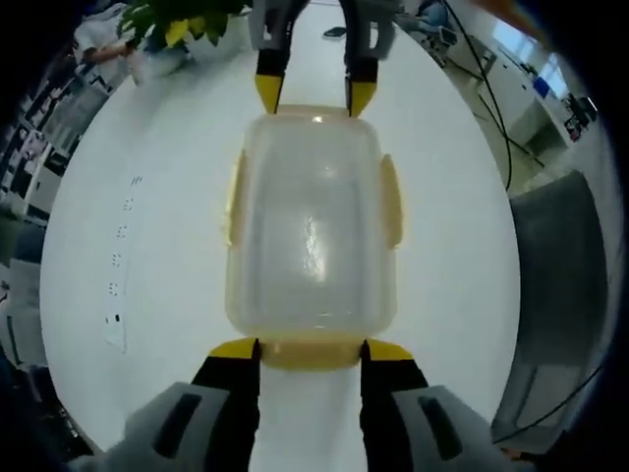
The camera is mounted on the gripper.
Query: What's the camera's distance to the spot at pixel (347,287)? In cm, please. Tell me briefly.
Result: It's roughly 16.1 centimeters from the lens.
Query: Depth to the spot at pixel (455,199), please. In cm, please. Tell me briefly.
Result: Looks like 21.5 centimeters.
Query: depth from camera for the spot at pixel (251,233)
In cm, please. Tell me briefly.
Result: It's about 17.8 centimeters away.
Query: Depth of the spot at pixel (439,264) from the viewer? In cm, please. Tell me briefly.
Result: Somewhere near 19.7 centimeters.
Query: Quick one: depth of the spot at pixel (442,184)? In cm, please. Tell me briefly.
Result: It's 22.0 centimeters away.
